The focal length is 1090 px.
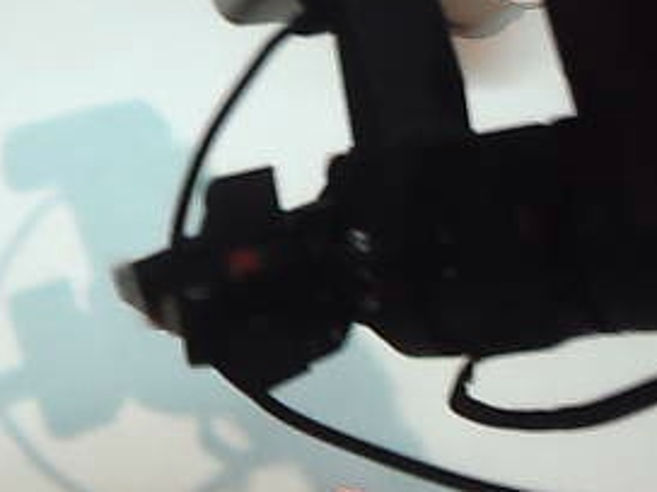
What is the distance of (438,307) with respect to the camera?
0.285m

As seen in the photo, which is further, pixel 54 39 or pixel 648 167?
pixel 54 39

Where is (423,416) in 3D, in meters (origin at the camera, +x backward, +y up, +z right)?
(-0.524, -0.081, 0.045)

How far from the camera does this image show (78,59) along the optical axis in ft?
1.667

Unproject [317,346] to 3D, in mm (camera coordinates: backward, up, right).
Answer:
(-291, -27, -3)

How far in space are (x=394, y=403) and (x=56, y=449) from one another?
16.4 cm

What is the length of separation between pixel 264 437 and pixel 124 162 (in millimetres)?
141

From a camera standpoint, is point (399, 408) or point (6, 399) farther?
point (399, 408)

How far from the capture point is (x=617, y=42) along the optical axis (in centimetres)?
22.9

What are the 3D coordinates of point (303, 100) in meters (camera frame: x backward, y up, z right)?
(-0.561, 0.074, -0.013)

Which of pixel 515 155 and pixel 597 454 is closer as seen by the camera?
pixel 515 155

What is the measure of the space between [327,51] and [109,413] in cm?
23.3

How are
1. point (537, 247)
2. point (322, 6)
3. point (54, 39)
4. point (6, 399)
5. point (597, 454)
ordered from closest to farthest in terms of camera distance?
point (537, 247) → point (322, 6) → point (6, 399) → point (54, 39) → point (597, 454)

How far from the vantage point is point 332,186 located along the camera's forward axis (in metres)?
0.300

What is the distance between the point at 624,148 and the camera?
0.242 m

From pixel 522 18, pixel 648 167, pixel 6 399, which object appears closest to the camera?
pixel 648 167

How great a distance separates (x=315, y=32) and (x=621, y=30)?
0.100m

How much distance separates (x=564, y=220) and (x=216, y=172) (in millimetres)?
277

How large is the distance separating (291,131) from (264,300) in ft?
0.935

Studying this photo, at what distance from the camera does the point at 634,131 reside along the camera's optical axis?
23.7 centimetres

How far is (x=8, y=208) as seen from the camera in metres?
0.464

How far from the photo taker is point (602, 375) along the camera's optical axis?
584 millimetres

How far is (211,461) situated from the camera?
0.465m
